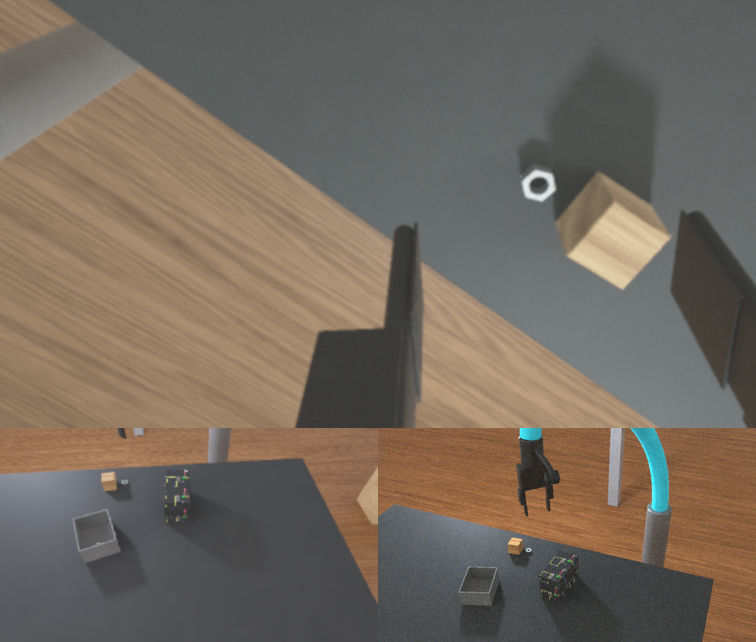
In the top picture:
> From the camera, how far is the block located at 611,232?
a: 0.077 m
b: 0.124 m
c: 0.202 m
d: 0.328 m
d
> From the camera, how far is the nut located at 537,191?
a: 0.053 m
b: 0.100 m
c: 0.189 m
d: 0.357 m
d
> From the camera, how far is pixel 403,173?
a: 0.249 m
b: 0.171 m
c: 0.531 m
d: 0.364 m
d
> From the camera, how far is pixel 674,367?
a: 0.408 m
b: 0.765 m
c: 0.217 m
a
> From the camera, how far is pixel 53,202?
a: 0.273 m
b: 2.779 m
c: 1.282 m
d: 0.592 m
c
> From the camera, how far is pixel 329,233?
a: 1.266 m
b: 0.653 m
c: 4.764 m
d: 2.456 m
a
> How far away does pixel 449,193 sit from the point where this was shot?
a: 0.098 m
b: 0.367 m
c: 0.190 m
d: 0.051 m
b
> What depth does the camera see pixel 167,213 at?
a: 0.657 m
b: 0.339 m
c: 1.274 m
c
